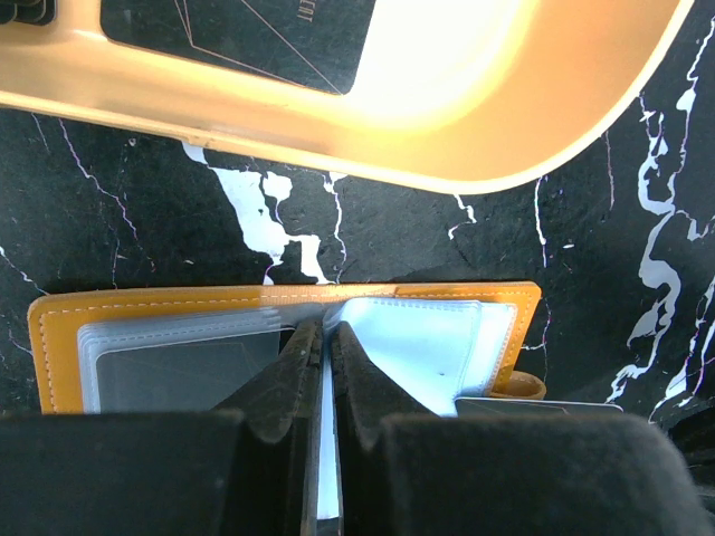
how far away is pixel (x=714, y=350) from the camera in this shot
roughly 24.5cm

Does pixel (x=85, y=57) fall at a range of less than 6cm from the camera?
no

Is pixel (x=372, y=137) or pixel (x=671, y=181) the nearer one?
pixel (x=372, y=137)

